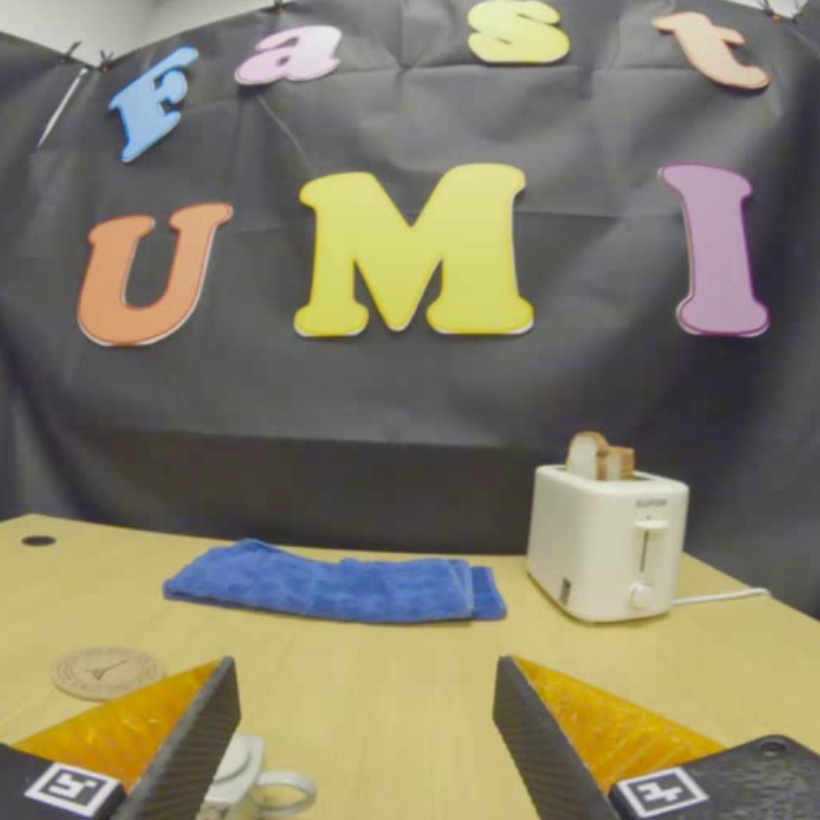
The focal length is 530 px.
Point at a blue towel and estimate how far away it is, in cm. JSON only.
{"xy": [251, 576], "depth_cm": 58.8}
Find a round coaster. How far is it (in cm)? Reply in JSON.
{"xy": [101, 673], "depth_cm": 36.0}
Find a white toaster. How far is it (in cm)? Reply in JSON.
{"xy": [604, 524], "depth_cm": 48.0}
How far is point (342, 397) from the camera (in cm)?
78.2
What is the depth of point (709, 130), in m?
0.543
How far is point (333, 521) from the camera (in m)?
0.820
